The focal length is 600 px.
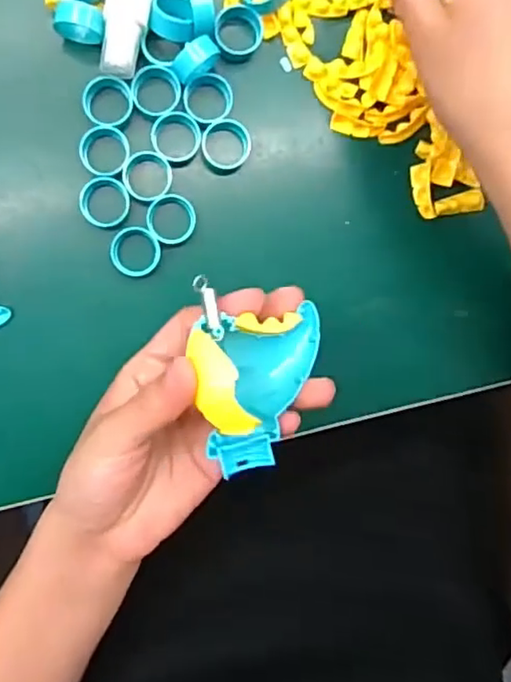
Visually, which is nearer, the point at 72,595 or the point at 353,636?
the point at 72,595

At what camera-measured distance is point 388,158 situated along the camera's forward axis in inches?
13.04

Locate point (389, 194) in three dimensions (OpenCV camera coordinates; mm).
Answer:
(75, -82, 336)

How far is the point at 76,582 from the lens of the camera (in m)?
0.296

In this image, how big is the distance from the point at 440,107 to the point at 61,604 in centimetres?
29.7

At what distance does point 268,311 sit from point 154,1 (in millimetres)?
168

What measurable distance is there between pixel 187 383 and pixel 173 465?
7.0cm

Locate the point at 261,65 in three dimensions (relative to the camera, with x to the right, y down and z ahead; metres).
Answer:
(0.003, -0.150, 0.318)

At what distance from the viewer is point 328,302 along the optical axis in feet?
1.139

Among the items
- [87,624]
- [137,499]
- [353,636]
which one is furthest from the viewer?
[353,636]

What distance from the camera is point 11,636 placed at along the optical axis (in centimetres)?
31.0

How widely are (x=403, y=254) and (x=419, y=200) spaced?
0.101 feet

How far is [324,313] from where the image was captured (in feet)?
1.140

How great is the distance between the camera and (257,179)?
1.079ft

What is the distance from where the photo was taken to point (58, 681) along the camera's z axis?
328 mm

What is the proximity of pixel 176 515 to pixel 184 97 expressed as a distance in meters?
0.211

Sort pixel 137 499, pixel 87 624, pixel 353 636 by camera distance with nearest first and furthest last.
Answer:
pixel 137 499, pixel 87 624, pixel 353 636

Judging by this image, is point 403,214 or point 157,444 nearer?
point 157,444

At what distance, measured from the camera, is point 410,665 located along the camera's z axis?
381 mm

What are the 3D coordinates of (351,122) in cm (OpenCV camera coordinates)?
(5.2, -11.8, 32.2)

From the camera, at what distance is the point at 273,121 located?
32.2 centimetres

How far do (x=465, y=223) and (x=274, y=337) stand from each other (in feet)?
0.461

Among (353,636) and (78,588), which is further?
(353,636)
